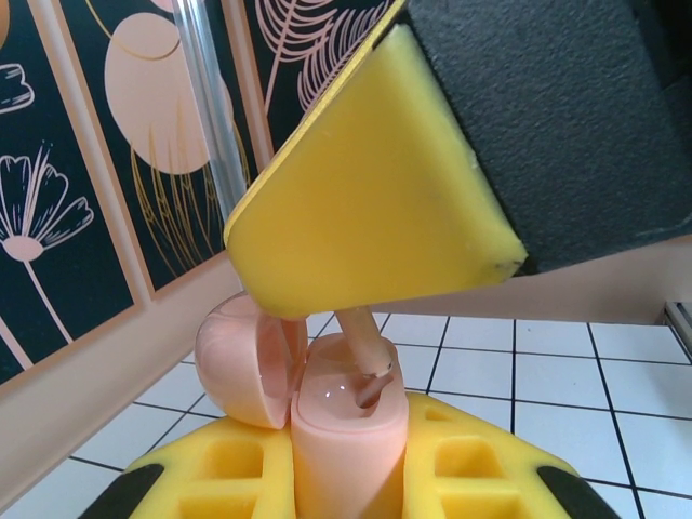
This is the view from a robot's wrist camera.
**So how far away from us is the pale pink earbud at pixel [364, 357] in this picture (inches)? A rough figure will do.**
3in

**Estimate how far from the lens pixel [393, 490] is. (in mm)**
67mm

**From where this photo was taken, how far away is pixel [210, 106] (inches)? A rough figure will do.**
31in

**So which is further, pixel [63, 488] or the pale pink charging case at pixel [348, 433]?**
pixel [63, 488]

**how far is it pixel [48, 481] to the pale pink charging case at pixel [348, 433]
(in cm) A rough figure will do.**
58cm

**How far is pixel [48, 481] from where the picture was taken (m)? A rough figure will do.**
0.48m

